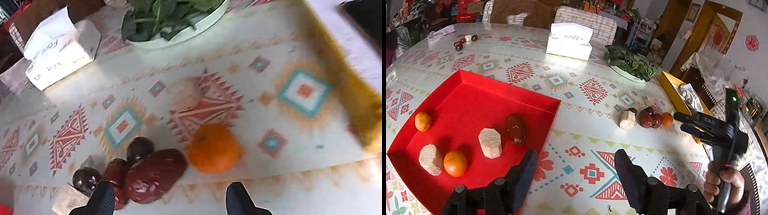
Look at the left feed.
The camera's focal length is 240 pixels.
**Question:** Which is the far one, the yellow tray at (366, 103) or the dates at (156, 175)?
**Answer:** the dates

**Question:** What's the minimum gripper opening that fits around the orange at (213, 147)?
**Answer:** 3.6 cm

